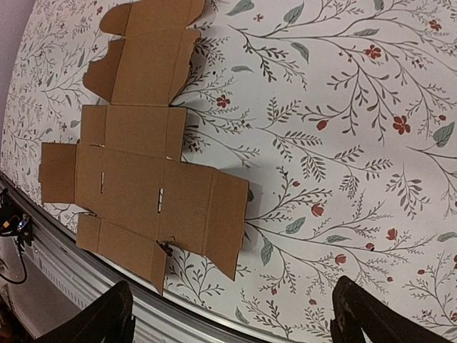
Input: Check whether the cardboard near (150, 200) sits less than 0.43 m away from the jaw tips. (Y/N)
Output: Y
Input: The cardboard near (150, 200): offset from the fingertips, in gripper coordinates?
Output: left by 0.095 m, down by 0.063 m, forward by 0.178 m
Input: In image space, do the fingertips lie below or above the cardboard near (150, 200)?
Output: below
